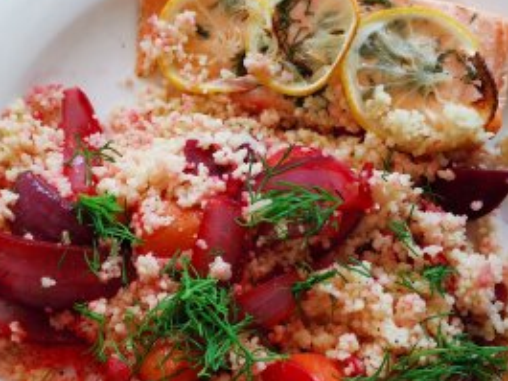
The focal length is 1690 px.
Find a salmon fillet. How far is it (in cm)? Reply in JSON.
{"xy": [369, 2], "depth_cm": 57.1}
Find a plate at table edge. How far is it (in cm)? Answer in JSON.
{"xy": [98, 60], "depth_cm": 58.3}
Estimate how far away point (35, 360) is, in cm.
54.7
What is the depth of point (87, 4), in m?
0.577
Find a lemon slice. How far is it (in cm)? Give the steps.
Position in the image: (418, 81)
Endpoints: (357, 29), (484, 134)
Size in pixels = √((484 − 357)² + (134 − 29)²) = 165 px
Actual size ≈ 5.5 cm
Depth = focal length × actual size / size in pixels = 1690 × 5.5 / 165 = 56.3 cm
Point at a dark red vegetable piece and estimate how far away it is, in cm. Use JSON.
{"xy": [35, 267], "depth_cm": 53.6}
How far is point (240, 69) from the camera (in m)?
0.571
